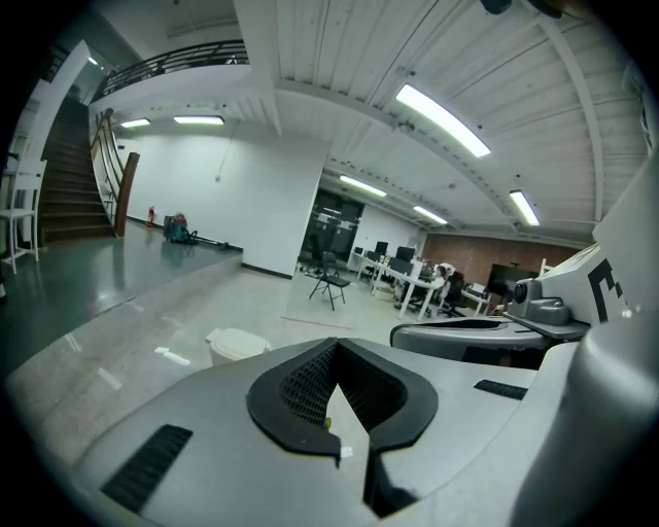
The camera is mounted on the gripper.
Give me the depth of the trash bin at <235, 345>. In feet, please.
approximately 2.0 ft
What depth does the camera see the spot at pixel <204, 319> at? In feet, please.
approximately 3.7 ft
In this image, which is closer: the spot at pixel <199, 233> or the spot at pixel <308, 317>?
the spot at pixel <308, 317>
